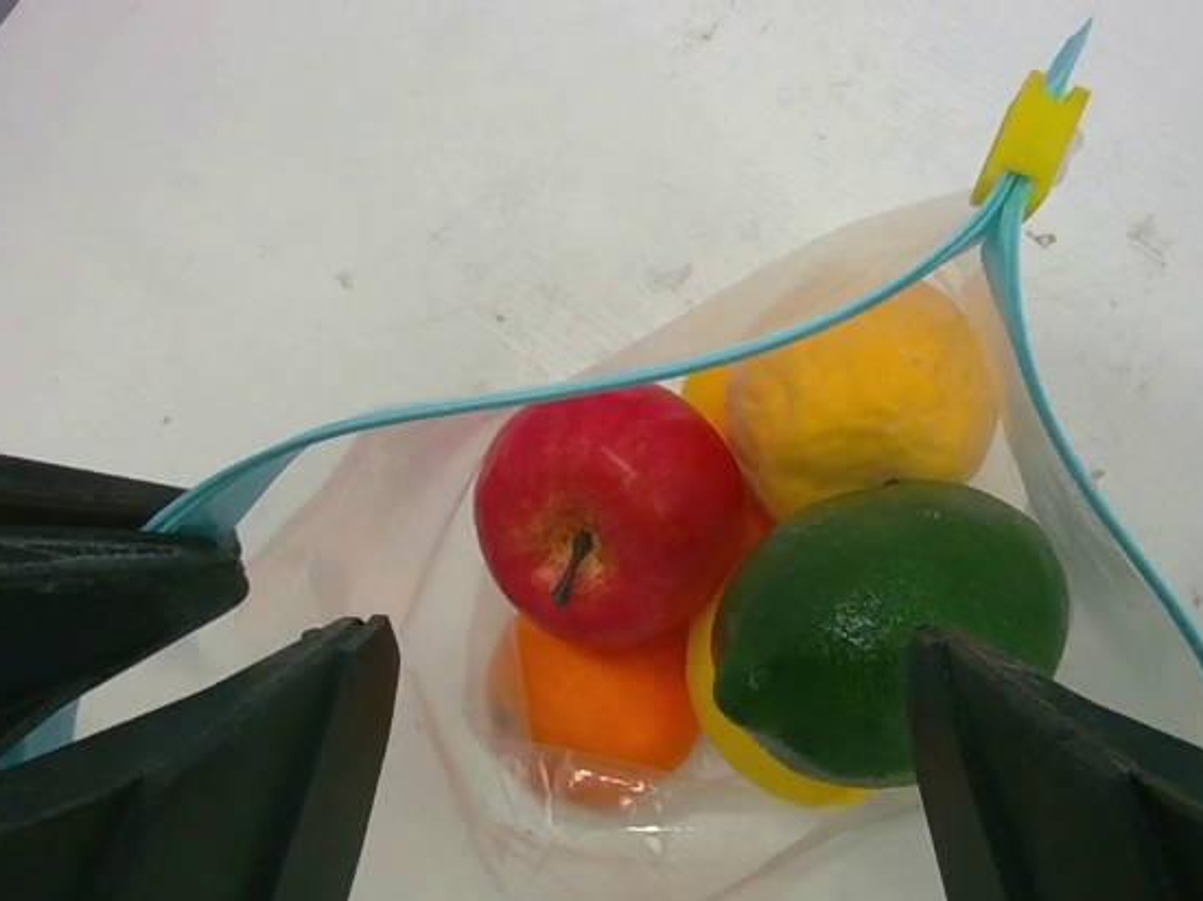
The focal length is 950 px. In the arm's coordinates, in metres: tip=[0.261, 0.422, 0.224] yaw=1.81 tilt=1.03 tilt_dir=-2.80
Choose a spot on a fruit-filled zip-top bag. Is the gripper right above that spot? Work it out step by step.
Fruit-filled zip-top bag: pixel (655, 545)
Where the gripper would land: (740, 655)
Offset right in the image ≈ -0.013 m
Offset up in the image ≈ 0.027 m
Image right, in the arm's axes = (cos(yaw), sin(yaw)) = (cos(1.81), sin(1.81)) = (-0.237, 0.972)
Image up, in the arm's axes = (-sin(yaw), cos(yaw)) = (-0.972, -0.237)
Move = offset right × image right + offset up × image up = -0.013 × (-0.237, 0.972) + 0.027 × (-0.972, -0.237) = (-0.023, -0.019) m
New position = tip + move = (0.261, 0.422) + (-0.023, -0.019) = (0.238, 0.403) m
Distance to move = √((-0.023)² + (-0.019)²) = 0.030 m
Lined up (within 0.02 m)? 0.030 ≥ 0.02, so no
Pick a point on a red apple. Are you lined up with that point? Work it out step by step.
Red apple: pixel (611, 480)
Where the gripper would land: (740, 655)
Offset right in the image ≈ -0.024 m
Offset up in the image ≈ 0.043 m
Image right, in the arm's axes = (cos(yaw), sin(yaw)) = (cos(1.81), sin(1.81)) = (-0.237, 0.972)
Image up, in the arm's axes = (-sin(yaw), cos(yaw)) = (-0.972, -0.237)
Move = offset right × image right + offset up × image up = -0.024 × (-0.237, 0.972) + 0.043 × (-0.972, -0.237) = (-0.036, -0.034) m
New position = tip + move = (0.261, 0.422) + (-0.036, -0.034) = (0.225, 0.388) m
Distance to move = √((-0.036)² + (-0.034)²) = 0.050 m
Lined up (within 0.02 m)? 0.050 ≥ 0.02, so no
